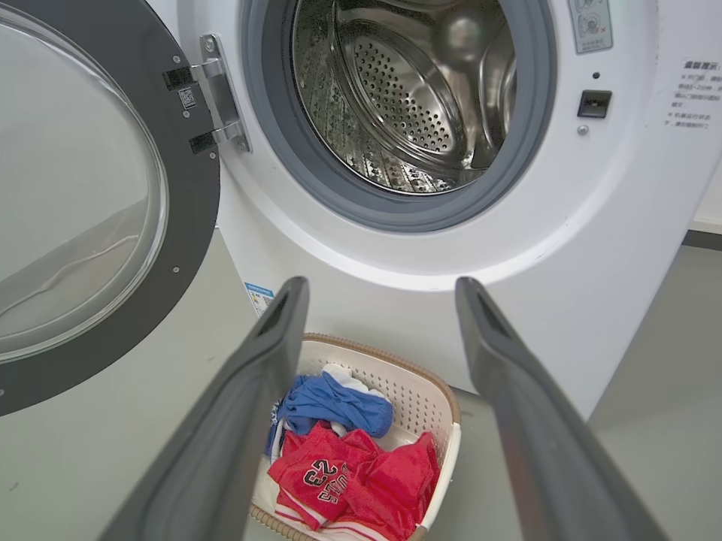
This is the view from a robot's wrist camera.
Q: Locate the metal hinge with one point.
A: <220, 98>
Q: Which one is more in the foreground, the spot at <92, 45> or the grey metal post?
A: I don't see the grey metal post anywhere in the frame.
